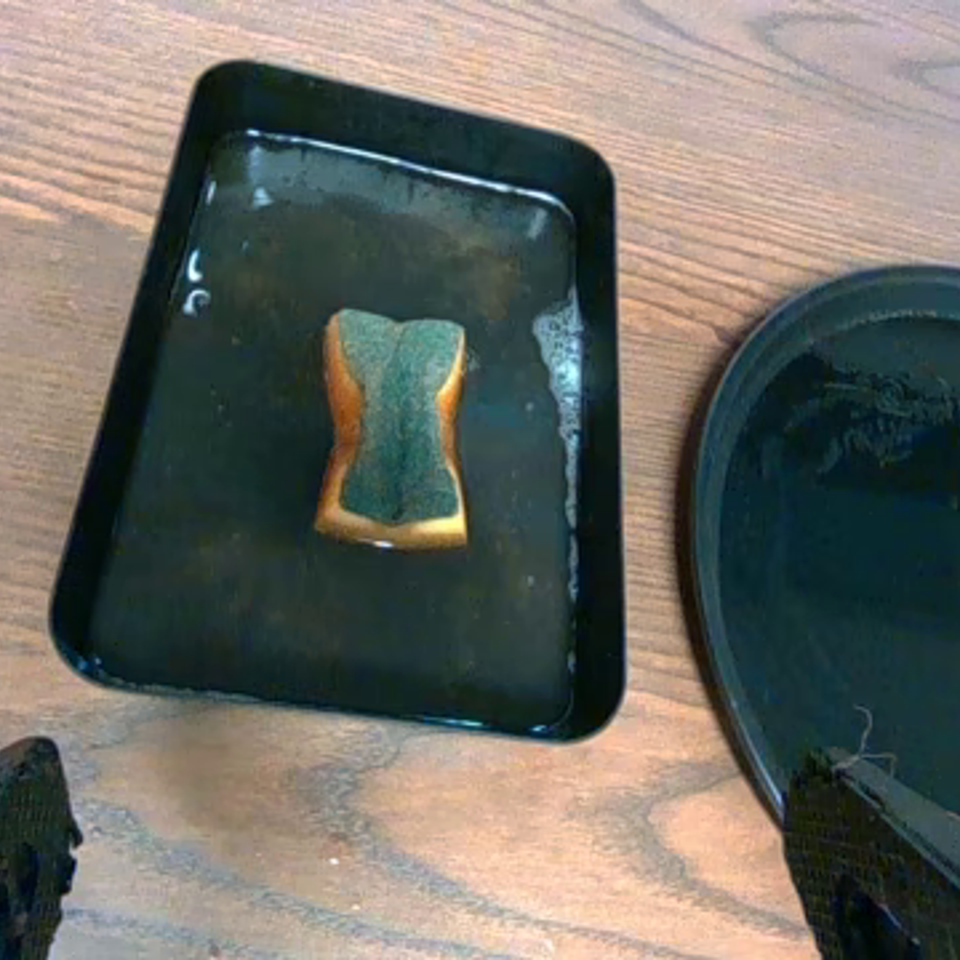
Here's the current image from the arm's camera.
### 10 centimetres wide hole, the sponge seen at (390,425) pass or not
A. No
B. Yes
B. Yes

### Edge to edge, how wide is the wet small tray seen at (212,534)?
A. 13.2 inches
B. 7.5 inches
B. 7.5 inches

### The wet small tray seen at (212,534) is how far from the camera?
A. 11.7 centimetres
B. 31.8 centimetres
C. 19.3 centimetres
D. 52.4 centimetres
B. 31.8 centimetres

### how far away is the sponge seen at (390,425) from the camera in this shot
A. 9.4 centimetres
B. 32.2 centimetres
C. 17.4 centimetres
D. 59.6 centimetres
B. 32.2 centimetres

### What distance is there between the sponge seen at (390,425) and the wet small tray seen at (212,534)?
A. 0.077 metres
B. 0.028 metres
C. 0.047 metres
A. 0.077 metres

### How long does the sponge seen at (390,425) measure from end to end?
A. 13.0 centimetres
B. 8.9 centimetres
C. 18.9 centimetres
B. 8.9 centimetres

